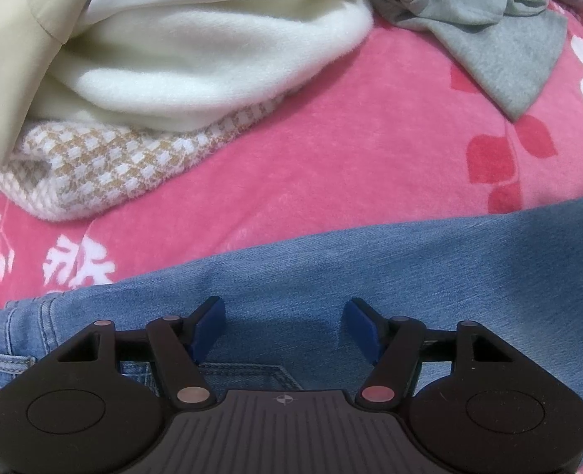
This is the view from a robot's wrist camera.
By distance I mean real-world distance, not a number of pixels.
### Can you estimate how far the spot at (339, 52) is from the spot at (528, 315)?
19.7 centimetres

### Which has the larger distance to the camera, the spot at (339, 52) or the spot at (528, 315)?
The spot at (339, 52)

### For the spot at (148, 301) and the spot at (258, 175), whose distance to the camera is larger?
The spot at (258, 175)

